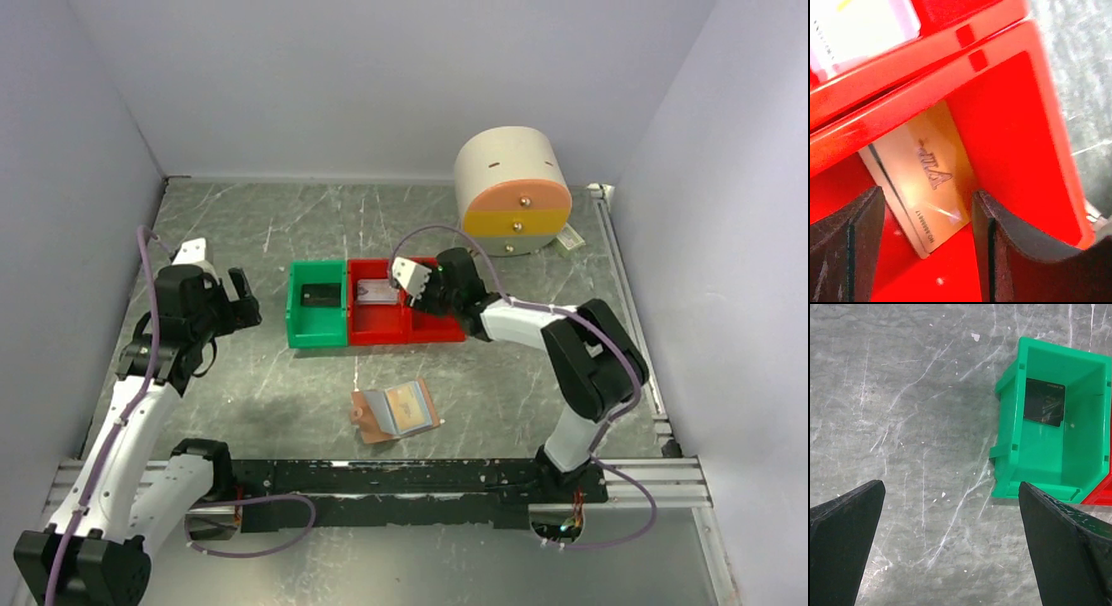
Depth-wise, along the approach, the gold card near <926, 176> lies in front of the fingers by 3.1 cm.
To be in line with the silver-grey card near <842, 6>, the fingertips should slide 4.2 cm to the left.
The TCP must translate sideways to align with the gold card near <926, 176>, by 0.5 cm to the left.
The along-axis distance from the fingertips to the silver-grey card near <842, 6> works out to 6.3 cm.
